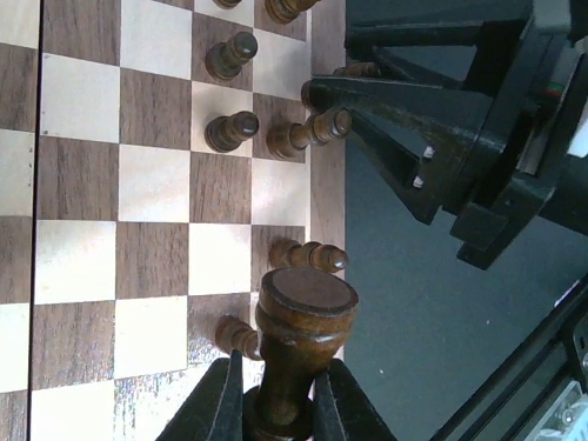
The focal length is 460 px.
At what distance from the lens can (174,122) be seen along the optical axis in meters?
0.192

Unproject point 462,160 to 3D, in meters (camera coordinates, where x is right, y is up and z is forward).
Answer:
(0.059, 0.021, 0.165)

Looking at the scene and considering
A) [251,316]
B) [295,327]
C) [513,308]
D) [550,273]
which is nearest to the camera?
[295,327]

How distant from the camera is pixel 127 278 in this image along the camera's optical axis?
0.588ft

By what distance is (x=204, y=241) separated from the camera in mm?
198

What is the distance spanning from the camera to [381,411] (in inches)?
11.12

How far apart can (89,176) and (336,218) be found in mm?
120

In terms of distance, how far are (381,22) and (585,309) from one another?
0.329 meters

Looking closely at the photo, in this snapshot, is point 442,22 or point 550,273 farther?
point 550,273

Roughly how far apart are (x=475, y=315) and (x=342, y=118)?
21.9 cm

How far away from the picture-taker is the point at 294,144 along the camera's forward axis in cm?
20.7

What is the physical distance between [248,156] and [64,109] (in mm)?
79

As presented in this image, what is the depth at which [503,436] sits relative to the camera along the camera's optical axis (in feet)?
1.136

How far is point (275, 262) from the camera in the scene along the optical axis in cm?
21.2

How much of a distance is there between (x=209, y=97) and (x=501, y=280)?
265 millimetres

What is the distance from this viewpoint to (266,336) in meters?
0.081

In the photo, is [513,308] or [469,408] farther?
[513,308]

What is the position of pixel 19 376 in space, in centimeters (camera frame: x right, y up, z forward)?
(-9.7, -5.5, 15.7)

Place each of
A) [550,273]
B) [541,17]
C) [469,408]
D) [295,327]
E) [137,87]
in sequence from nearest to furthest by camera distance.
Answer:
[295,327] < [541,17] < [137,87] < [469,408] < [550,273]

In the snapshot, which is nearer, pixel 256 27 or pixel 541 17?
pixel 541 17

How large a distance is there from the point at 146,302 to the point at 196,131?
2.95 inches

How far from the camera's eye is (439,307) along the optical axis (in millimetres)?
313

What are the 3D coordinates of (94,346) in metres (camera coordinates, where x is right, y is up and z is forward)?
(-0.076, -0.048, 0.172)
